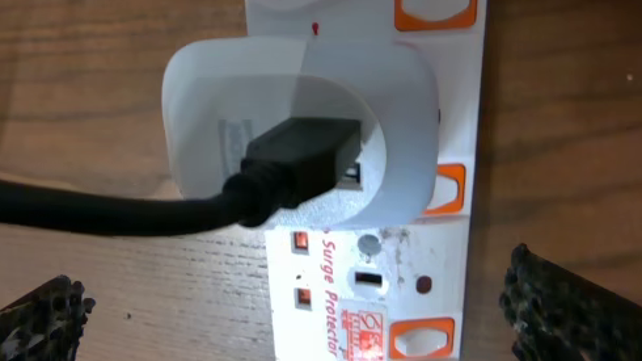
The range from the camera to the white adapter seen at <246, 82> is 10cm.
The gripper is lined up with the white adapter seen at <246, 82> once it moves 1cm to the left and 4cm up.
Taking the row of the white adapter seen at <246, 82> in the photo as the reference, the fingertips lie below it.
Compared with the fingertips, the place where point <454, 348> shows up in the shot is lower.
